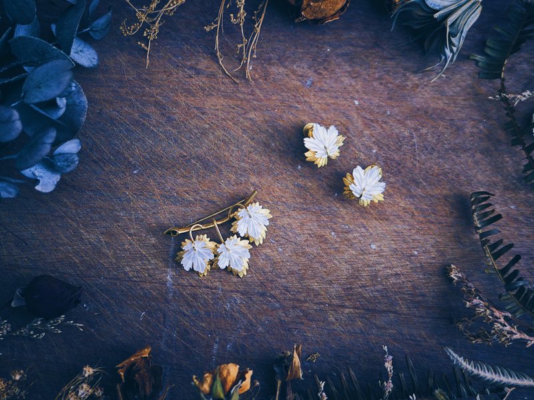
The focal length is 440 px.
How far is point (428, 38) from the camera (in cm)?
26.8
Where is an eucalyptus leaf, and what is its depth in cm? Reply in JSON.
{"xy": [36, 51], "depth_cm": 23.4}
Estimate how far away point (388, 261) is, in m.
0.277
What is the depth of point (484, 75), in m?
0.268
